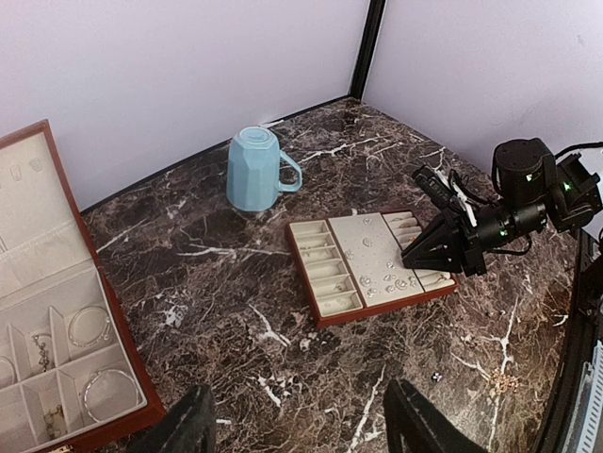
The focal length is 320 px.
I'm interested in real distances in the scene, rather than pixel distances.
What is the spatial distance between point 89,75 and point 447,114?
794 millimetres

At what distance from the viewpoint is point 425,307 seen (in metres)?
0.41

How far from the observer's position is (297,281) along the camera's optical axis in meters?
0.42

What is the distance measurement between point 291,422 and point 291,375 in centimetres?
5.4

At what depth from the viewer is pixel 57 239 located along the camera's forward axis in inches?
11.40

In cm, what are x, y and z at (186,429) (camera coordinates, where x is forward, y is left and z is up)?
(6.6, 2.6, -4.9)

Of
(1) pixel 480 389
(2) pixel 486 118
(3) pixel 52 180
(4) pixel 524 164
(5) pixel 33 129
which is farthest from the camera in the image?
(2) pixel 486 118

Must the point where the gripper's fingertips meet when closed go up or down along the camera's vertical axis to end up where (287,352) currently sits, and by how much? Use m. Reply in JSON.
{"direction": "down", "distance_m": 0.086}

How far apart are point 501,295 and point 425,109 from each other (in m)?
0.56

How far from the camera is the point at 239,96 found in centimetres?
59.7

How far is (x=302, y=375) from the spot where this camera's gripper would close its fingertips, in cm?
26.2

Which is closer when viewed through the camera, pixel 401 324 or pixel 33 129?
pixel 33 129

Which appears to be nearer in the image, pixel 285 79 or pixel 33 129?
pixel 33 129

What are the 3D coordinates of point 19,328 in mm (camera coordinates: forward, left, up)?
(281, 334, -122)

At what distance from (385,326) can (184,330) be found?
0.24 meters

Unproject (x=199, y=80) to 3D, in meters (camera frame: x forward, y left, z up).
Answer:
(0.501, 0.162, 0.253)

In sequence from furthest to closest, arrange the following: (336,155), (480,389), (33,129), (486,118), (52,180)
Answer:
(486,118), (336,155), (480,389), (52,180), (33,129)

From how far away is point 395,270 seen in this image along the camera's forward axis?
1.370 ft

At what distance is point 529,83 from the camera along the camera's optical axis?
549mm

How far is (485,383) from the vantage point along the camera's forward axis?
13.13 inches

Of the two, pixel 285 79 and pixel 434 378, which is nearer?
pixel 434 378

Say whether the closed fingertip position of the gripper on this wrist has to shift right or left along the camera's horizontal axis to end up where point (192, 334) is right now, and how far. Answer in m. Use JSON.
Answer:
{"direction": "left", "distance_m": 0.119}

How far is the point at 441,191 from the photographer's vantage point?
0.35 metres

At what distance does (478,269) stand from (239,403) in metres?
0.32

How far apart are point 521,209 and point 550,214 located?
50 mm

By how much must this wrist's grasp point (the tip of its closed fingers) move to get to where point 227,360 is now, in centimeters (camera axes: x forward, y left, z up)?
(23.9, 7.5, -9.2)

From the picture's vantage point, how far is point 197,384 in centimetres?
30.8
